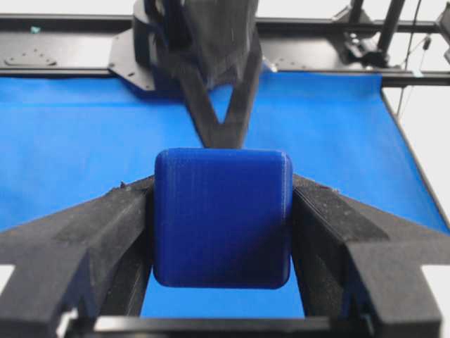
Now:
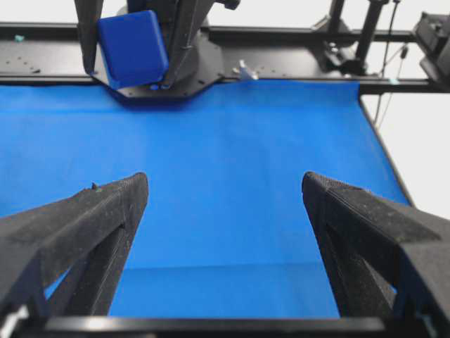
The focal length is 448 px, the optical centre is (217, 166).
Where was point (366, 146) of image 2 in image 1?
[389, 141]
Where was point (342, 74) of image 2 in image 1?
[364, 67]
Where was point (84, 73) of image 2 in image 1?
[101, 66]
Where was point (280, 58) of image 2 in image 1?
[300, 50]
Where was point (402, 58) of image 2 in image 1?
[425, 49]
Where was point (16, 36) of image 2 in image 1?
[32, 28]
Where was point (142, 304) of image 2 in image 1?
[160, 302]
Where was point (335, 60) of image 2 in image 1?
[356, 52]
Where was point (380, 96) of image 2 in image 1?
[402, 89]
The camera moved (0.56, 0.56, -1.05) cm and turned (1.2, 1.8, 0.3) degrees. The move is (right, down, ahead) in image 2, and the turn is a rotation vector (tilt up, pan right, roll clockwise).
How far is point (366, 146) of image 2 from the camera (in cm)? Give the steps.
Same point in image 1: (389, 141)
Lens distortion: small
Without the rotation = (389, 141) rotated by (-1.2, -1.8, -0.3) degrees = (373, 150)
Parallax in x = 373 − 366 = 7 px, too small to triangulate
Depth by eye ≈ 63.3 cm
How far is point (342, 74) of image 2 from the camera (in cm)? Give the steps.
Same point in image 1: (364, 67)
Lens distortion: small
Without the rotation = (364, 67) rotated by (-1.2, -1.8, -0.3) degrees = (347, 77)
Parallax in x = 347 − 342 = 5 px, too small to triangulate
Depth by eye ≈ 76.8 cm
